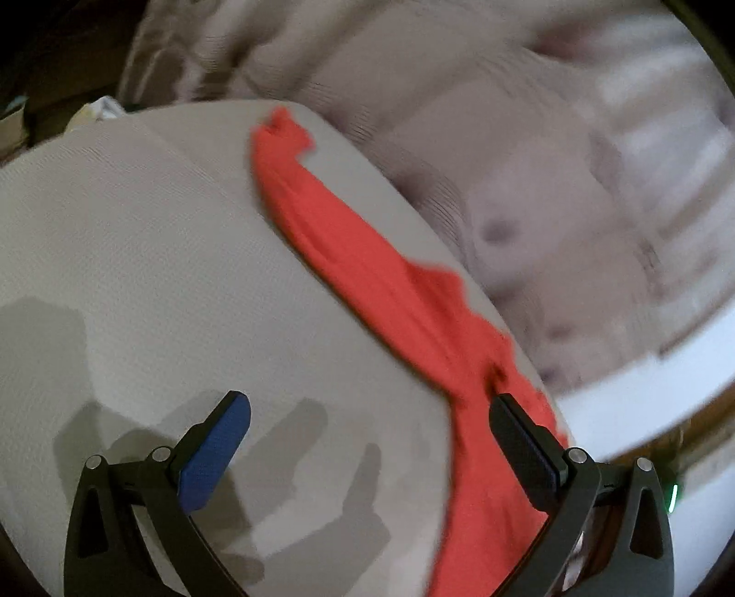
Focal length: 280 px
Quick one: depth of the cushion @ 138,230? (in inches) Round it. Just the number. 4
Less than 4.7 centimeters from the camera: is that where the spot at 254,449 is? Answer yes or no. No
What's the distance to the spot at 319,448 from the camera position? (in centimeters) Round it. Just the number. 12
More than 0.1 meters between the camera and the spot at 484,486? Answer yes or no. Yes
